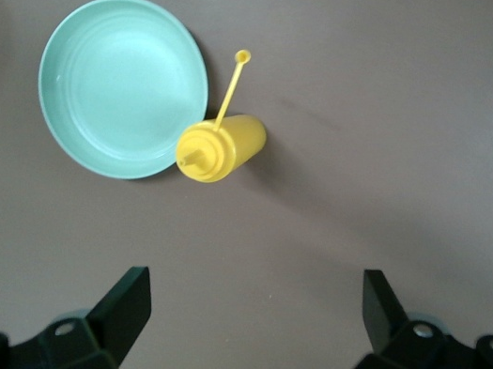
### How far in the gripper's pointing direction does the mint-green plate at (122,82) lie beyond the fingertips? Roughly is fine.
roughly 27 centimeters

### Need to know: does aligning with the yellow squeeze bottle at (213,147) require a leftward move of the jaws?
yes

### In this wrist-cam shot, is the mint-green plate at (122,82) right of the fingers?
no

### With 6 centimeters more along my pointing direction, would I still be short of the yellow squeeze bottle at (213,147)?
yes

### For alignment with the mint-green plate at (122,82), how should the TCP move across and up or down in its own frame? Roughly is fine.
left: 17 centimeters, up: 10 centimeters

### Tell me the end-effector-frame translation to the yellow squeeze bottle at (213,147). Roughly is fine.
left: 4 centimeters, up: 5 centimeters, forward: 11 centimeters

